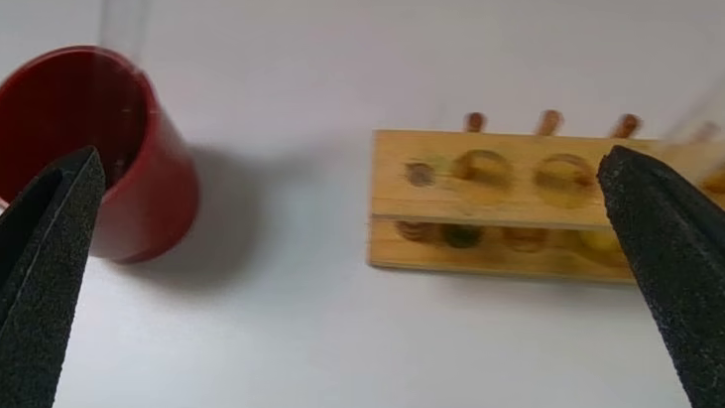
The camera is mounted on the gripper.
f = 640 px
Query: Kindly provide the distance between the dark red cup near (153,186) and the spot at (199,256).
[a] 38.2 centimetres [b] 12.6 centimetres [c] 21.9 centimetres [d] 7.2 centimetres
Result: d
Query: Which one is less deep in the scene, the spot at (470,268) or the dark red cup near (153,186)?
[a] the dark red cup near (153,186) [b] the spot at (470,268)
Result: a
Query: So is the spot at (566,15) further from the camera than 17 centimetres, would you say?
[a] No [b] Yes
Result: b
Query: How far does the camera sit from the spot at (184,354)?
[a] 31.6 centimetres [b] 11.8 centimetres [c] 19.3 centimetres [d] 7.2 centimetres
Result: a
Query: Could you check which is nearer to the camera, the spot at (183,385) or the spot at (296,85)?
[a] the spot at (296,85) [b] the spot at (183,385)
Result: b
